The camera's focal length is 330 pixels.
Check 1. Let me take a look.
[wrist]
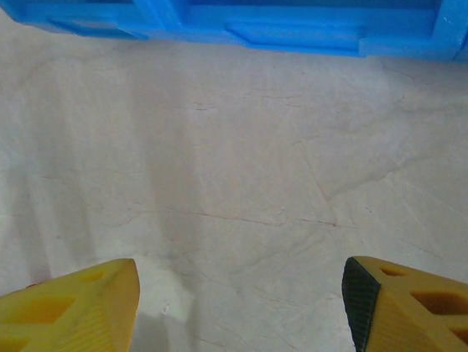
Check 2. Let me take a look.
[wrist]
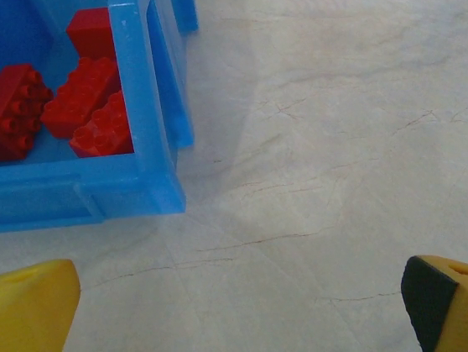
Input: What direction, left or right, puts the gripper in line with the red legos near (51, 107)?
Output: left
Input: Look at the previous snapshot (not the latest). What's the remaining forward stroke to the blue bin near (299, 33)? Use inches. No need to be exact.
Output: 4
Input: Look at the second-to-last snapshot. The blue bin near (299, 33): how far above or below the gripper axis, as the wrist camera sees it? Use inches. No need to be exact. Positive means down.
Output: -2
